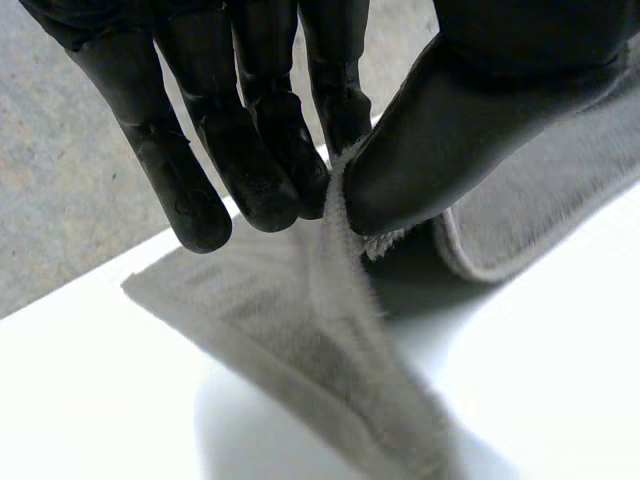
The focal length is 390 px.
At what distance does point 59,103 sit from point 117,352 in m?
0.379

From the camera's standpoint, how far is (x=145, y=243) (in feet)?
1.852

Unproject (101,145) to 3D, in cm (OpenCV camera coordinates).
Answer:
(-29.8, -13.3, 52.9)

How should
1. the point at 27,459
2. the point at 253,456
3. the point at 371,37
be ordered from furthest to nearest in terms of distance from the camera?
the point at 371,37, the point at 27,459, the point at 253,456

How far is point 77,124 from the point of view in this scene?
0.511 m

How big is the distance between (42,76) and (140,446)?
0.493 m

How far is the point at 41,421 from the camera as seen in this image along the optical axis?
24.9cm

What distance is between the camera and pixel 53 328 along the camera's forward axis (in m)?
0.396

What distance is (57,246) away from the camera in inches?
20.84

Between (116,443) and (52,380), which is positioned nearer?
(116,443)

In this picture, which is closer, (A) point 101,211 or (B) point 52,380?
(B) point 52,380

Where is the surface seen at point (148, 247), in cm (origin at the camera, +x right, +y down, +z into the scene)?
(-23.9, 0.6, 54.1)

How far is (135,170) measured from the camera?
555 mm

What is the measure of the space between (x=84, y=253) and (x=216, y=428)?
0.458 meters

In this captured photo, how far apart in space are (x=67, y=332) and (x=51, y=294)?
7.80 inches

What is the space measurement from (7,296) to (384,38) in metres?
0.713

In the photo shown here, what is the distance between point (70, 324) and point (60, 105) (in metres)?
0.293

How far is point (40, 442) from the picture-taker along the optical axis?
9.01 inches

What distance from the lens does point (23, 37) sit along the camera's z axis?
467mm

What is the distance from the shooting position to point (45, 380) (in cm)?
29.6

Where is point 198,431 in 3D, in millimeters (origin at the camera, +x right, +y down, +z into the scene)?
(-61, 94, 194)

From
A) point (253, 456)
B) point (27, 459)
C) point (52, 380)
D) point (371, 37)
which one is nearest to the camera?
point (253, 456)

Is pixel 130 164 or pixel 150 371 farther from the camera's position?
pixel 130 164
